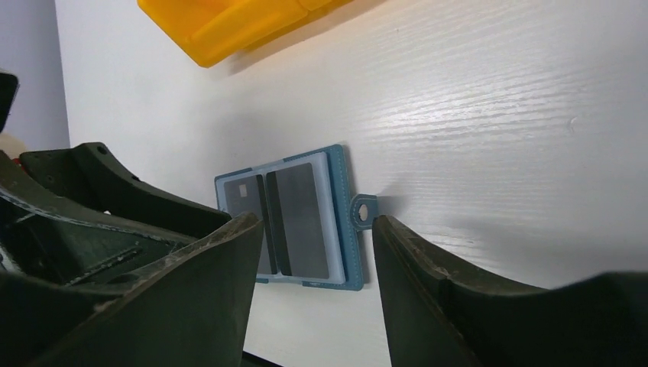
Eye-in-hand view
The forward distance from the fingertips along the gripper's pointing direction to the holder seen at (294, 226) is 0.060 m.
For alignment with the holder seen at (294, 226), the direction of travel is left.
